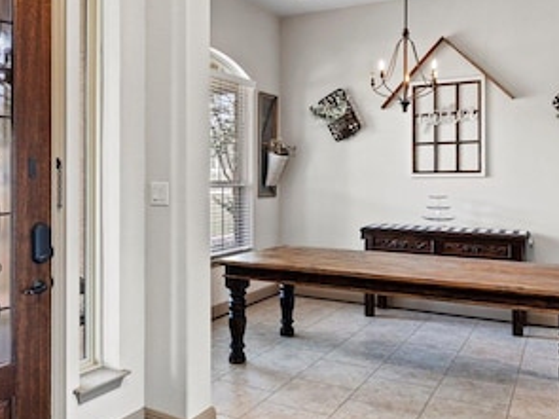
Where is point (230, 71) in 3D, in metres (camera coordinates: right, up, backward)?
(-0.48, 1.35, -5.27)

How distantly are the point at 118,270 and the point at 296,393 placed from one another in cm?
144

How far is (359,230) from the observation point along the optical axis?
5.71 metres

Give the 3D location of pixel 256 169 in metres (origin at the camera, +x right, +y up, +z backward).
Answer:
(-0.24, 0.42, -5.66)

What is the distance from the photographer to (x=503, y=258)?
4.72m

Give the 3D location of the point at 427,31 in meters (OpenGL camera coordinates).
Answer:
(1.41, 1.72, -5.24)

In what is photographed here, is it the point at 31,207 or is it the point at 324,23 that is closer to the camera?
the point at 31,207

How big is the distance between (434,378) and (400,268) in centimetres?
75

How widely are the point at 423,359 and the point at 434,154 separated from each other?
6.85 feet

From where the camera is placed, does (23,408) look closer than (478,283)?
Yes

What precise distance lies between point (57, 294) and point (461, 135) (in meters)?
4.03

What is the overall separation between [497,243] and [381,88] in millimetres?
1856

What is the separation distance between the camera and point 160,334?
2.80 metres

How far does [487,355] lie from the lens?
163 inches

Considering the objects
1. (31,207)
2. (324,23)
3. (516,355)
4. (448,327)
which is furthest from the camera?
(324,23)

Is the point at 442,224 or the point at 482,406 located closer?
the point at 482,406

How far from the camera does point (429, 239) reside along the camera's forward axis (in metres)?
4.95

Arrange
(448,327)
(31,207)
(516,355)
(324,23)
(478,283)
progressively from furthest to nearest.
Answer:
(324,23) > (448,327) > (516,355) > (478,283) > (31,207)

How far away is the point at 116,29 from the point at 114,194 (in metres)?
0.79

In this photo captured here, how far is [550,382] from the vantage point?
3.65m

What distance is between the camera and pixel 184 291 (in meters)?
2.71

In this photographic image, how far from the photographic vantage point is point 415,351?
13.9 ft

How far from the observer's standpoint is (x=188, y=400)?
8.99 feet
